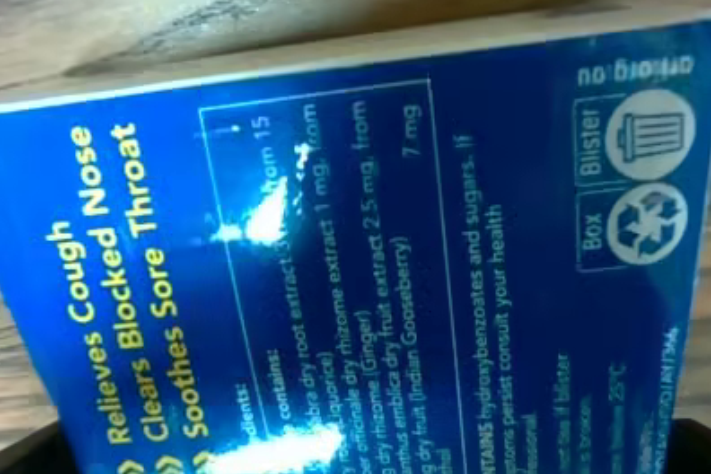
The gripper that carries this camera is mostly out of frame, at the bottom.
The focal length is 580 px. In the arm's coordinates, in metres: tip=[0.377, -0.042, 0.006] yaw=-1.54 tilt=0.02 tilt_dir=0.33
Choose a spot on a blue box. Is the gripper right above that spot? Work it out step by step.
Blue box: pixel (340, 243)
Spot straight below the gripper: (367, 451)
Error right in the picture ≈ -0.003 m
Error up in the picture ≈ 0.044 m
Picture right, in the arm's axes = (cos(yaw), sin(yaw)) = (cos(-1.54), sin(-1.54)) = (0.031, -1.000)
Picture up, in the arm's axes = (-sin(yaw), cos(yaw)) = (1.000, 0.031)
Move = error right × picture right + error up × picture up = -0.003 × (0.031, -1.000) + 0.044 × (1.000, 0.031) = (0.044, 0.004) m
New position = tip + move = (0.377, -0.042) + (0.044, 0.004) = (0.421, -0.038) m
Length of the move = √(0.044² + 0.004²) = 0.044 m
Lined up (within 0.02 m)? 0.044 ≥ 0.02, so no
